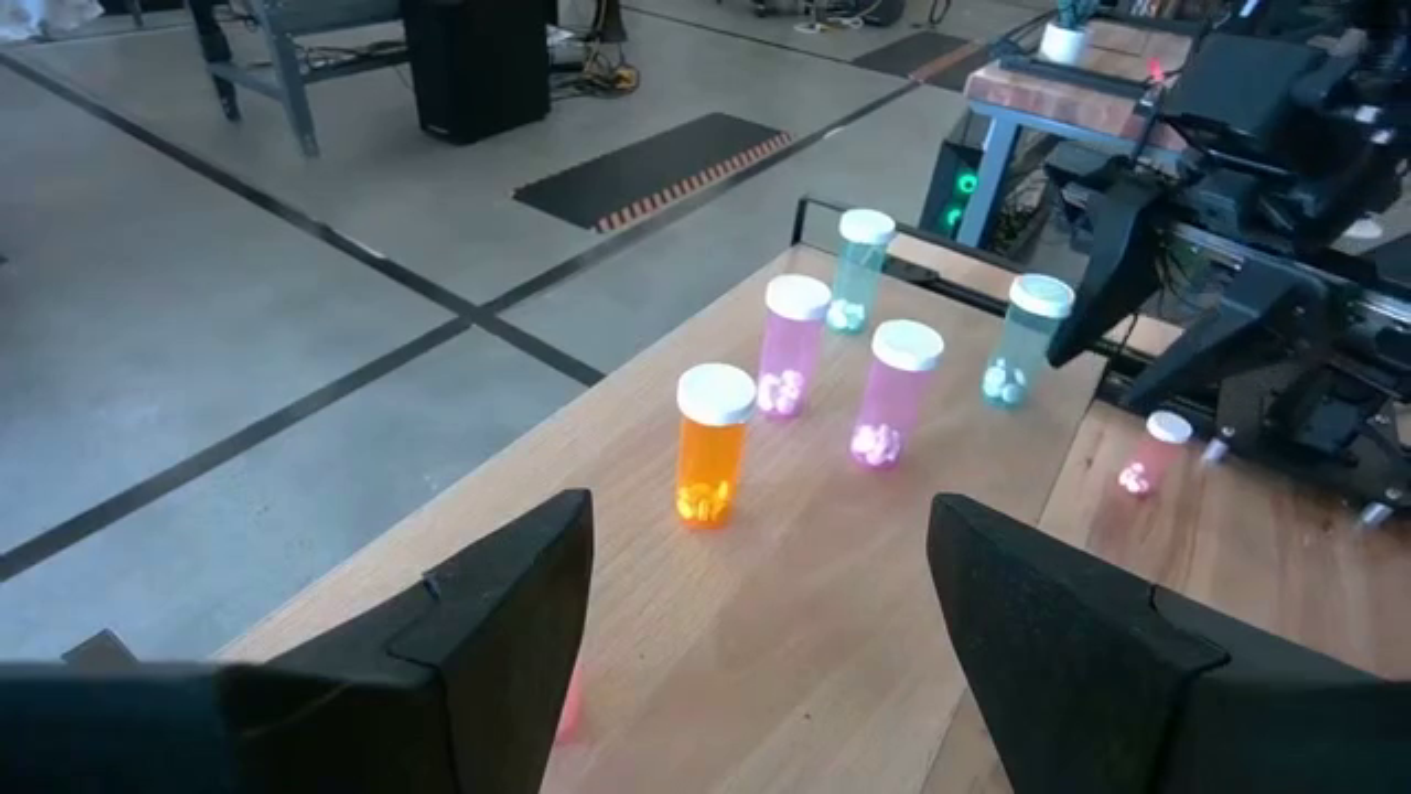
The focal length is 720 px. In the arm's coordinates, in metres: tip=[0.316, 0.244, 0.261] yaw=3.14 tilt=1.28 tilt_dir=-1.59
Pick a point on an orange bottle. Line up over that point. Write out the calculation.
Orange bottle: pixel (715, 448)
Where the gripper would land: below the image
Offset right in the image: about -0.003 m
Offset up in the image: about 0.112 m
Image right, in the arm's axes = (cos(yaw), sin(yaw)) = (cos(3.14), sin(3.14)) = (-1.000, 0.002)
Image up, in the arm's axes = (-sin(yaw), cos(yaw)) = (-0.002, -1.000)
Move = offset right * image right + offset up * image up = -0.003 * (-1.000, 0.002) + 0.112 * (-0.002, -1.000) = (0.003, -0.112) m
Target = tip + move = (0.316, 0.244) + (0.003, -0.112) = (0.319, 0.132) m
Length of the move = sqrt(0.003^2 + (-0.112)^2) = 0.112 m
Lined up before the move (within 0.02 m)? 0.112 >= 0.02, so no
